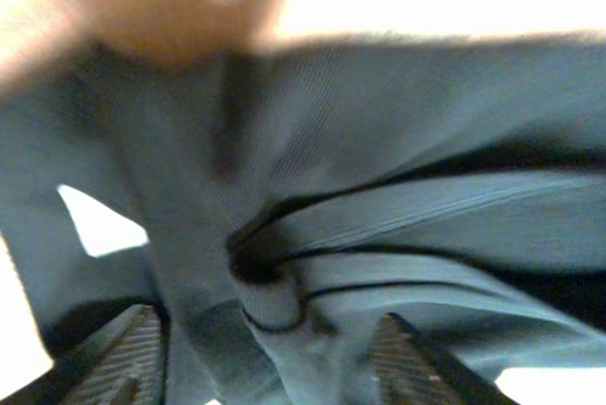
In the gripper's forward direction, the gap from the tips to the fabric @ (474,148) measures 2.8 cm.
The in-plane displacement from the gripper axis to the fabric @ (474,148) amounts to 5.6 cm right and 3.5 cm up.
